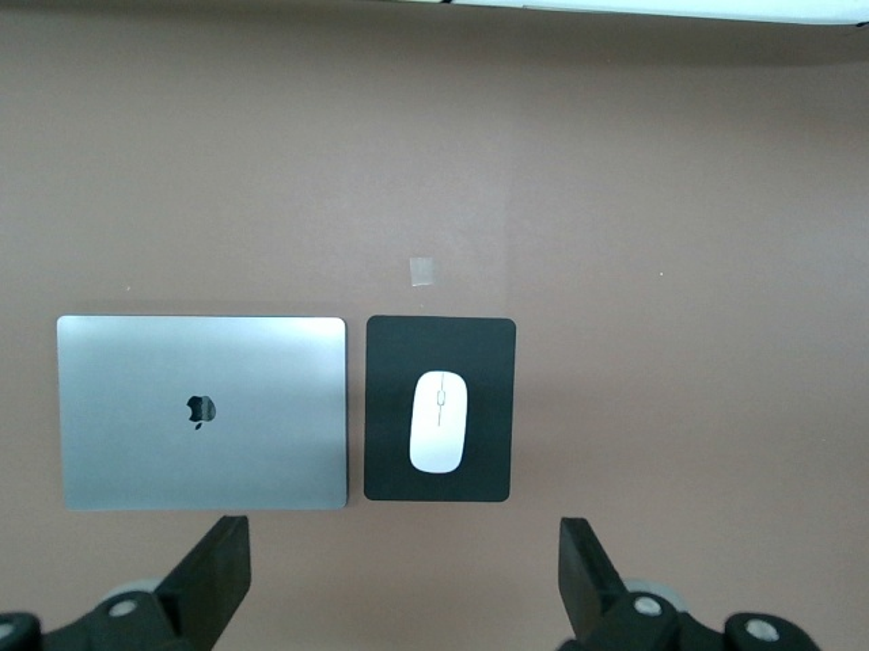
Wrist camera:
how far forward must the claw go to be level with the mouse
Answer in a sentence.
Projected onto the approach axis, the distance from the fingertips to the mouse comes to 410 mm.
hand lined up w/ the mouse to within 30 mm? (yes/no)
No.
